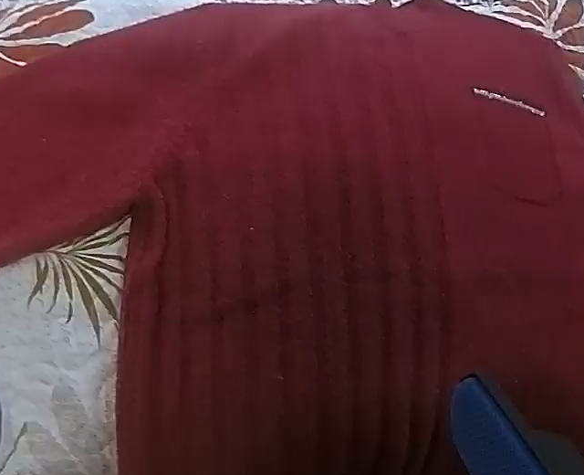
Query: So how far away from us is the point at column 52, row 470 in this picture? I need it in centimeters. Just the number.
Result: 34.4
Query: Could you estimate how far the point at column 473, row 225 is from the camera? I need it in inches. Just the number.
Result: 15.5
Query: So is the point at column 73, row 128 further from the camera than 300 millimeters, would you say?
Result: yes
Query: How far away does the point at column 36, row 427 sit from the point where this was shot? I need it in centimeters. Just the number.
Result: 34.5
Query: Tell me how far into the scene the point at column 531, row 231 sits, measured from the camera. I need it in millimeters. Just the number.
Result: 407
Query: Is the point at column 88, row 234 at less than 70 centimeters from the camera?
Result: yes
